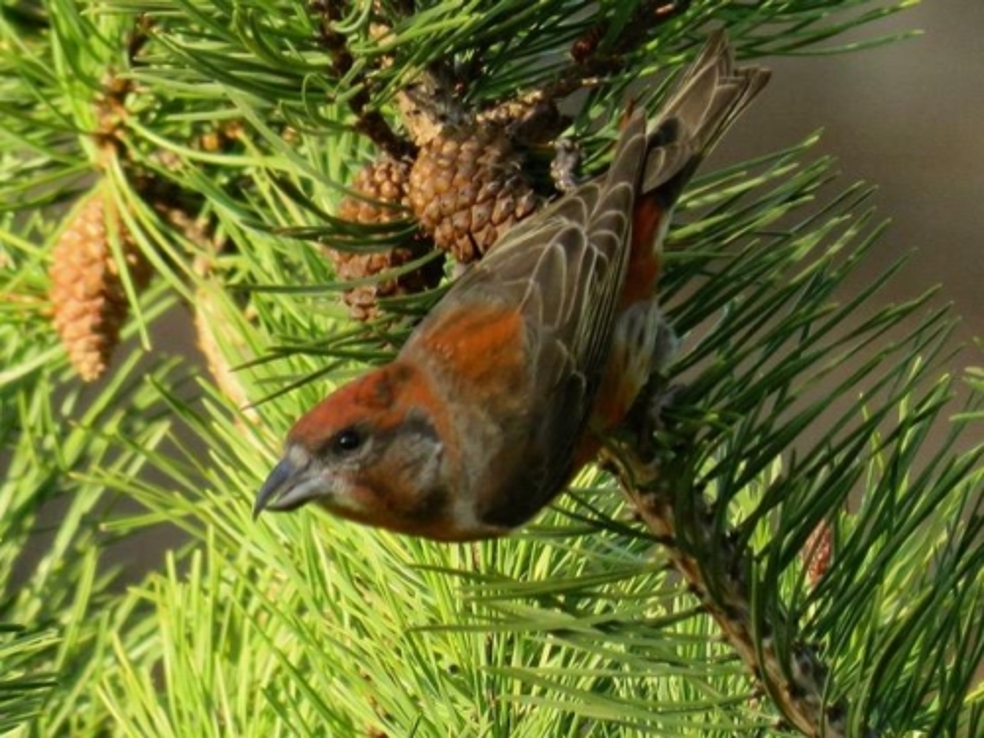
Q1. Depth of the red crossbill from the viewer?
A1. 28.1 inches

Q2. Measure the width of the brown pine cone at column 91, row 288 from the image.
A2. 0.9 inches

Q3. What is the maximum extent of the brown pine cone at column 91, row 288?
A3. 1.8 inches

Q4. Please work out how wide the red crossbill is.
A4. 1.9 inches

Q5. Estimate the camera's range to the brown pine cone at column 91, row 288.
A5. 29.1 inches

